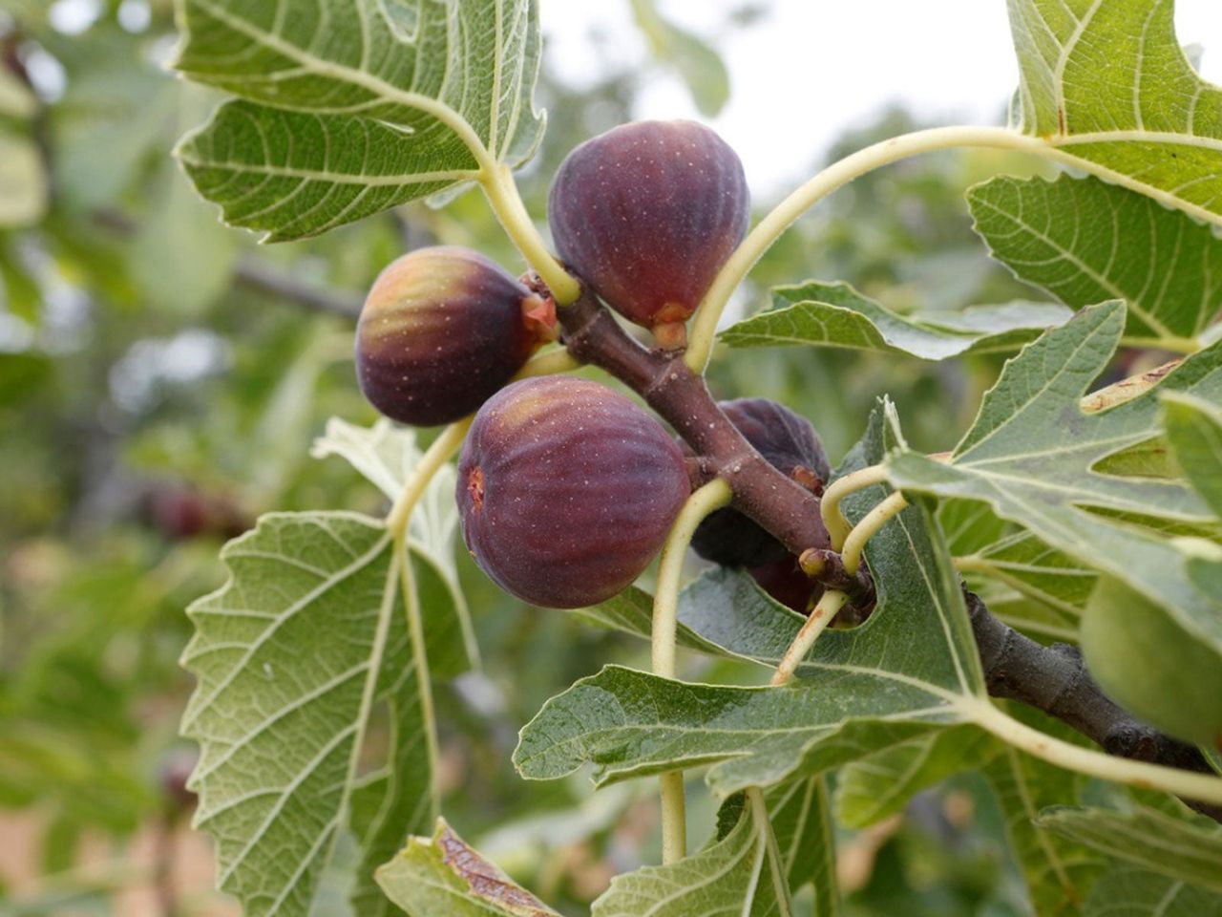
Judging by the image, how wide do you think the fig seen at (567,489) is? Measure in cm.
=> 4.5 centimeters
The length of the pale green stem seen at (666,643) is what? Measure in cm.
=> 7.4 centimeters
